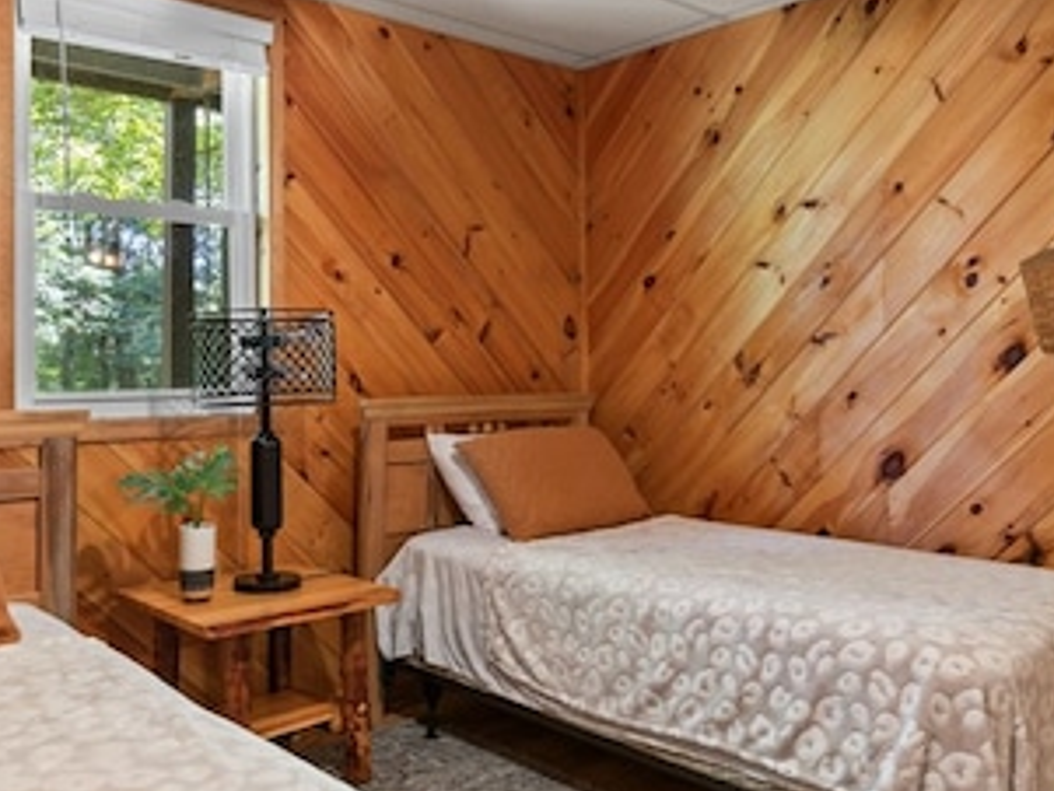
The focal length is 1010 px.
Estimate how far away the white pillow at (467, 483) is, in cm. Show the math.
Opposite edges: (454, 432), (487, 534)
Physical span ≈ 35.1 cm
Span in the image = sqrt((487 - 454)^2 + (534 - 432)^2) = 107 px
Depth = focal length * physical span / span in the image = 1010 * 35.1 / 107 = 331.3 cm
